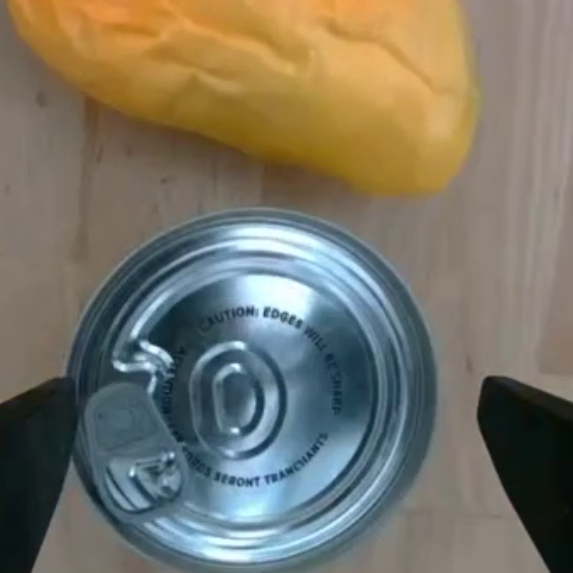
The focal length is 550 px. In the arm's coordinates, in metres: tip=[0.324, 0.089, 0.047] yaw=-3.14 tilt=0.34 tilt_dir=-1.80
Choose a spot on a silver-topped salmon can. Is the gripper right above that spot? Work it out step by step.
Silver-topped salmon can: pixel (252, 398)
Going straight down, the gripper lands at: (264, 385)
Gap right in the picture ≈ -0.003 m
Gap up in the picture ≈ -0.002 m
Picture right, in the arm's axes = (cos(yaw), sin(yaw)) = (cos(-3.14), sin(-3.14)) = (-1.000, -0.002)
Picture up, in the arm's axes = (-sin(yaw), cos(yaw)) = (0.002, -1.000)
Move = gap right × picture right + gap up × picture up = -0.003 × (-1.000, -0.002) + (-0.002) × (0.002, -1.000) = (0.003, 0.002) m
New position = tip + move = (0.324, 0.089) + (0.003, 0.002) = (0.327, 0.091) m
Distance to move = √(0.003² + 0.002²) = 0.004 m
Lined up (within 0.02 m)? 0.004 < 0.02, so yes
